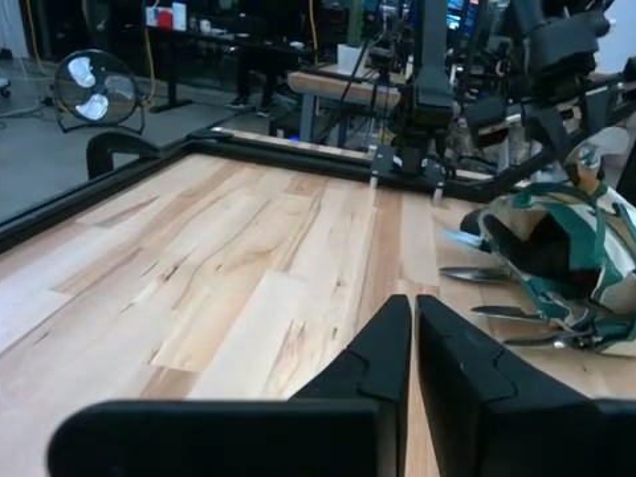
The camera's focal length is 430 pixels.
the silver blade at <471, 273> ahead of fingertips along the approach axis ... 0.374 m.
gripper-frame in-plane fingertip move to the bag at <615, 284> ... Right: 0.195 m; down: 0.103 m.
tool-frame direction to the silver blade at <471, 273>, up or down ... Down.
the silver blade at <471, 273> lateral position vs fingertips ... Right: 0.103 m.
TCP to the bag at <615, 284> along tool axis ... 0.236 m.
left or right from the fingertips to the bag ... Right.
